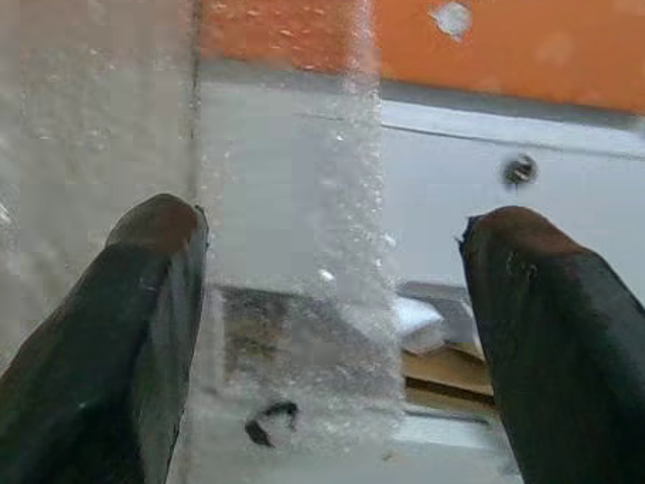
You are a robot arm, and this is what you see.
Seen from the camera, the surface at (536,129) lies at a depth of 0.35 meters.
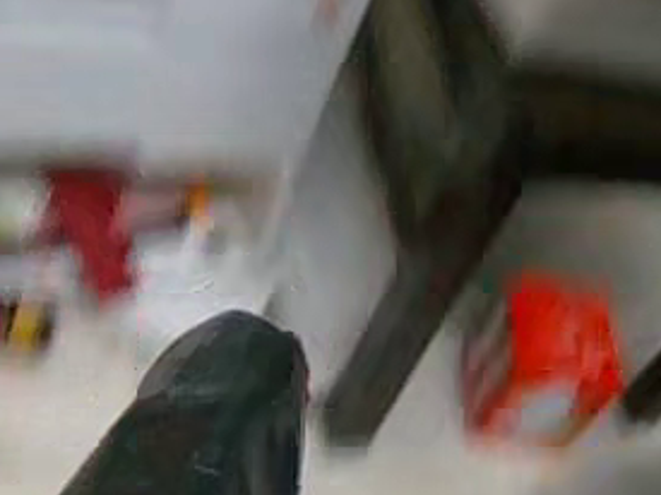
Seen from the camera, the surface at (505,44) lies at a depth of 0.62 meters.
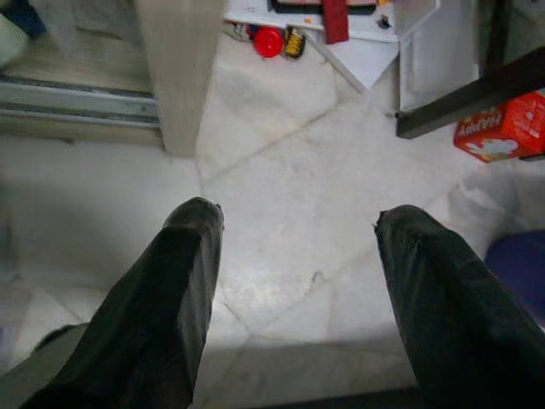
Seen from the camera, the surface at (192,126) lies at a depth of 0.39 meters.
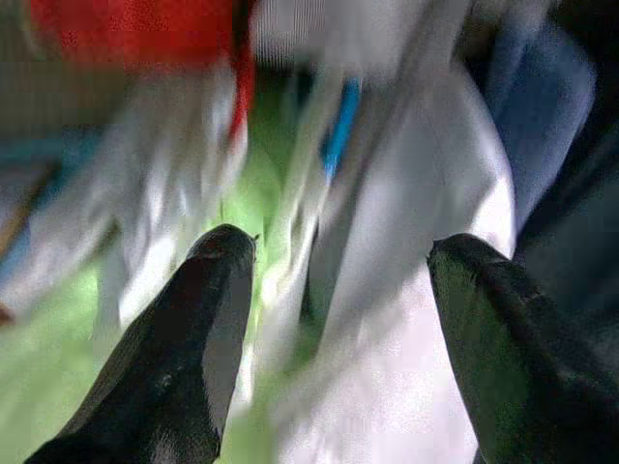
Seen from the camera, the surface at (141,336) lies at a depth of 0.06 meters.
